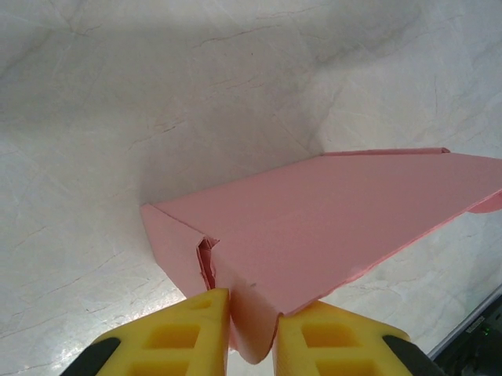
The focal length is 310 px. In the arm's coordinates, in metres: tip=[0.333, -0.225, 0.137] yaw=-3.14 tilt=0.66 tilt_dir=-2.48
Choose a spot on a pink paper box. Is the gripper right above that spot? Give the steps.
Pink paper box: at (283, 235)
Spot straight below the gripper: (212, 279)
Offset right in the image: about 0.018 m
Offset up in the image: about 0.018 m
Image right, in the arm's axes = (cos(yaw), sin(yaw)) = (cos(-3.14), sin(-3.14)) = (-1.000, -0.002)
Image up, in the arm's axes = (-sin(yaw), cos(yaw)) = (0.002, -1.000)
Move = offset right * image right + offset up * image up = 0.018 * (-1.000, -0.002) + 0.018 * (0.002, -1.000) = (-0.018, -0.018) m
New position = tip + move = (0.333, -0.225) + (-0.018, -0.018) = (0.315, -0.243) m
Length of the move = sqrt((-0.018)^2 + (-0.018)^2) = 0.025 m
Lined up (within 0.02 m)? 0.025 >= 0.02, so no
